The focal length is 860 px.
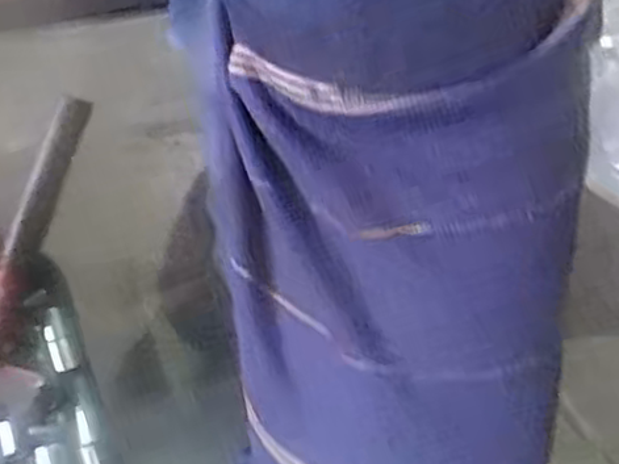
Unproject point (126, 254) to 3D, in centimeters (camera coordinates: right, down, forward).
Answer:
(-15.4, 1.9, 71.2)

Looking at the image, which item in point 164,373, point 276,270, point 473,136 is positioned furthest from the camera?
point 164,373

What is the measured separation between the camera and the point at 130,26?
72.6 centimetres

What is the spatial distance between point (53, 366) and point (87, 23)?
11.71 inches

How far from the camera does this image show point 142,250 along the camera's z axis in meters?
0.715

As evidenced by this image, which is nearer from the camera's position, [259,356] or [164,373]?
[259,356]

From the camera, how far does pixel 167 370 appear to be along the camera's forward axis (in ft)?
2.273

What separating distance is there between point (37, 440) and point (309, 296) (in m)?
0.476

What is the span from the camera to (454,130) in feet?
0.650

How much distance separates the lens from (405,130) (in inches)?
7.87

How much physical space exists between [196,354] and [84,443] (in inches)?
4.62

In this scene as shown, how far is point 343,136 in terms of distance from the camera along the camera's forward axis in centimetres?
20.6

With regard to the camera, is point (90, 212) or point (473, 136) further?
point (90, 212)

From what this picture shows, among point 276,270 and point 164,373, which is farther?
point 164,373

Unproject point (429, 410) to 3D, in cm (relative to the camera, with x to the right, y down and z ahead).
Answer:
(2.8, 4.3, 21.6)

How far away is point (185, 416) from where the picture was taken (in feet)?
2.240

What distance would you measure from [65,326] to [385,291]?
0.483 m

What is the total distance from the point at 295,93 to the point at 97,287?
1.753 feet

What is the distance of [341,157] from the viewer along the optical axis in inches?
8.17

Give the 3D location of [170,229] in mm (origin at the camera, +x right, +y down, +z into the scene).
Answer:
(-118, -2, 722)

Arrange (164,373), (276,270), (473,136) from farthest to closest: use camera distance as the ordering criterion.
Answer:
1. (164,373)
2. (276,270)
3. (473,136)

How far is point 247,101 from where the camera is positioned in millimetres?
213

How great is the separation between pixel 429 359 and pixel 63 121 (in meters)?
0.496
